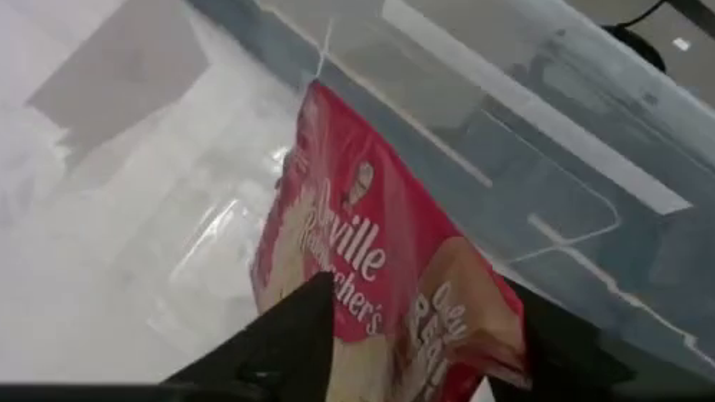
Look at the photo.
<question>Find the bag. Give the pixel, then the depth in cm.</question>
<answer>[369, 293], 9.9 cm</answer>
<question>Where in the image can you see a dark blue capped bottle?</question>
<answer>Not visible</answer>
